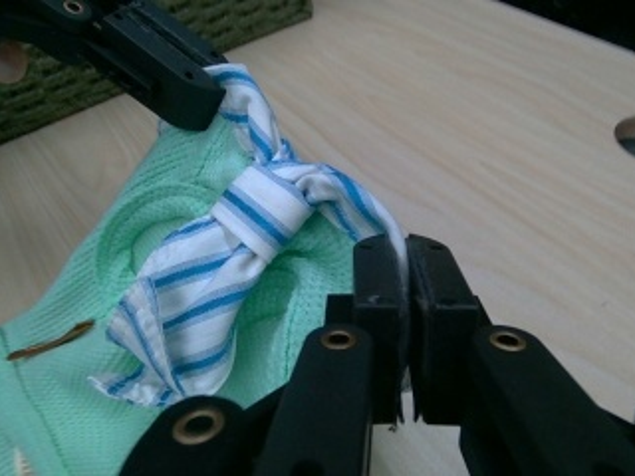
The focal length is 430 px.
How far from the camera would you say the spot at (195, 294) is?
3.9in

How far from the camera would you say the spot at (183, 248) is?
3.9in

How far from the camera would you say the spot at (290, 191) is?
3.8in

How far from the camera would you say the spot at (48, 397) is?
6.8in

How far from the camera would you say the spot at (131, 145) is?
11.8in

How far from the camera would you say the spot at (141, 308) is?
3.9in

